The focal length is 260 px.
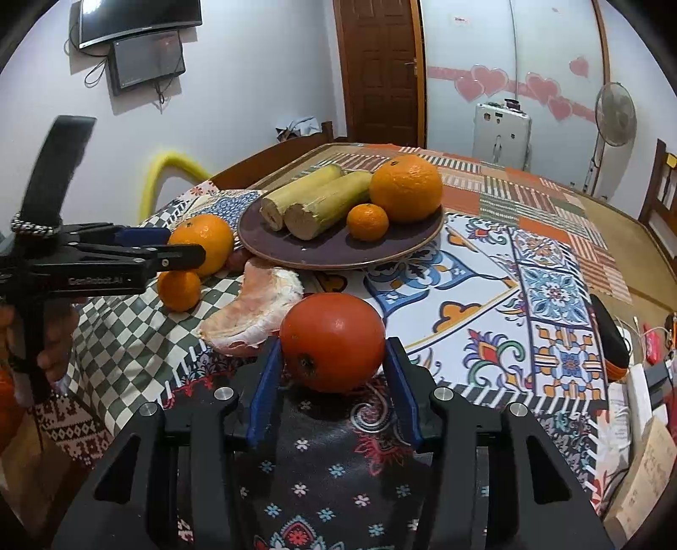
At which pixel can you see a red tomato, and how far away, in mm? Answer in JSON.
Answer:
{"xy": [333, 340], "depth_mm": 103}

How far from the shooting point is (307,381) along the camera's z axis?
111 millimetres

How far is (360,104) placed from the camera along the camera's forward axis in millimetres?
2285

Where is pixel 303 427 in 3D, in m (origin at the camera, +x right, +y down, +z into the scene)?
(-0.013, 0.071, 0.113)

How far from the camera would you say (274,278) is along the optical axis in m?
0.169

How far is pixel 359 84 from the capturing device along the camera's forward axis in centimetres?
213.0

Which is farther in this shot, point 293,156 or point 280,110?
point 280,110

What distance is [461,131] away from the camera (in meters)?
1.567

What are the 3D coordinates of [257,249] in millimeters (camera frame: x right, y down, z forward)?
(-57, -25, 200)

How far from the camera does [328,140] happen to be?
4.226ft

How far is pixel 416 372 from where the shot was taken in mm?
89

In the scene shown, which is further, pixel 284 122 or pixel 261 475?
pixel 284 122

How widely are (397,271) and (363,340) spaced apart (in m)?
0.103

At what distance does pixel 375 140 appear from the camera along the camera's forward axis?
2499 mm

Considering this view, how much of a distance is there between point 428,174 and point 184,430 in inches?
8.85

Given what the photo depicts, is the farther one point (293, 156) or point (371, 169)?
point (293, 156)

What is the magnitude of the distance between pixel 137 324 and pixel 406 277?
226 millimetres

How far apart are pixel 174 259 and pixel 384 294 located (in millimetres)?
147
